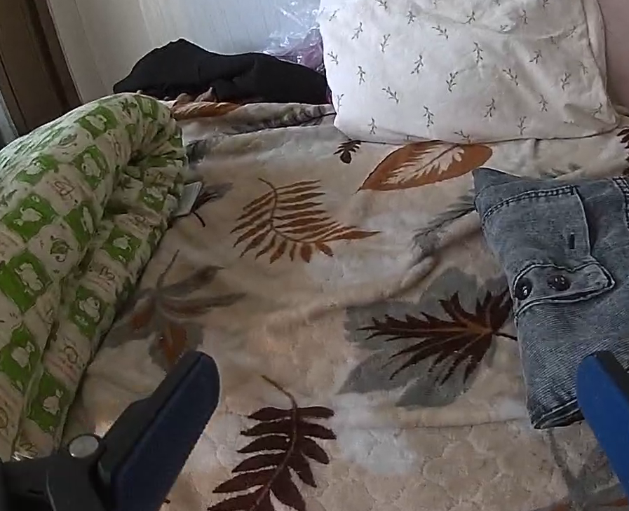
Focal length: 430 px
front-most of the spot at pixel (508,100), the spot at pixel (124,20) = The spot at pixel (508,100)
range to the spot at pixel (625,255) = 22.3cm
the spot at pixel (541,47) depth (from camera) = 42.1cm
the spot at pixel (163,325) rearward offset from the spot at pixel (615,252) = 13.5cm
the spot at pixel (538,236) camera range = 26.8cm
